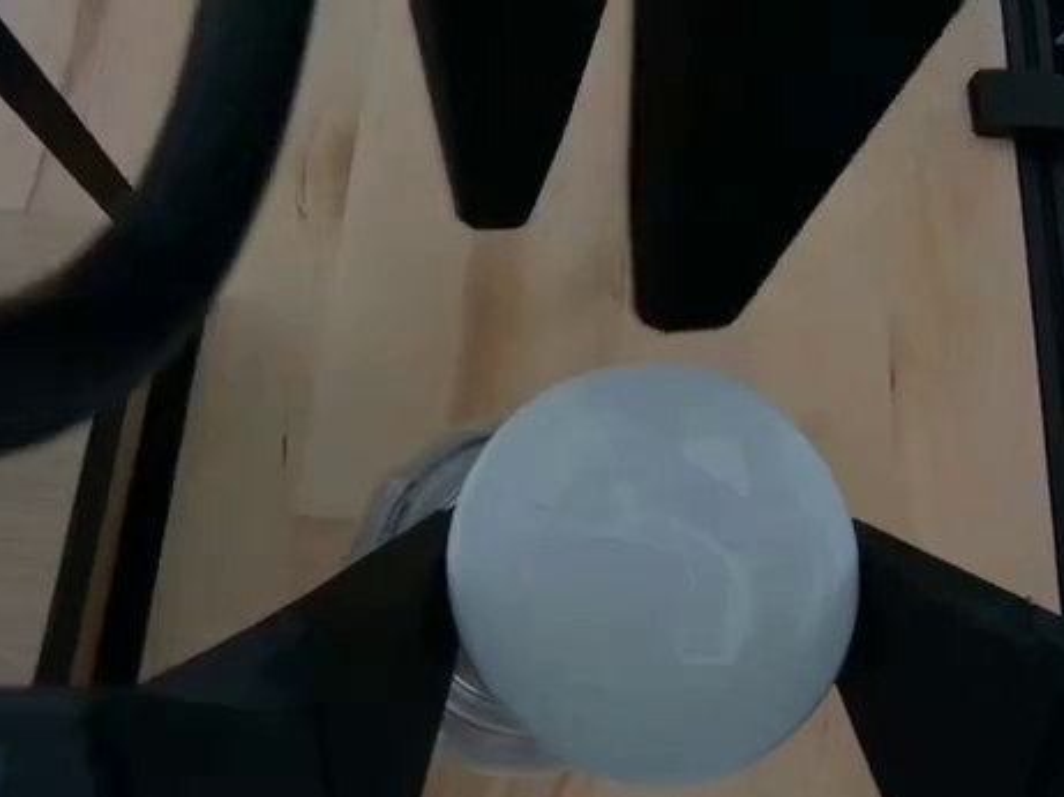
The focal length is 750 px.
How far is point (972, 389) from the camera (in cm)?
25.6
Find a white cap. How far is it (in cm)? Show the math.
Location: (654, 567)
Edges: (652, 366), (652, 781)
Apparent span = 781 - 366 = 415 px
True span ≈ 4.8 cm
Depth = focal length × true span / apparent span = 750 × 4.8 / 415 = 8.7 cm
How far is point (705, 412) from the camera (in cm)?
9.2
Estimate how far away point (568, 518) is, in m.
0.087
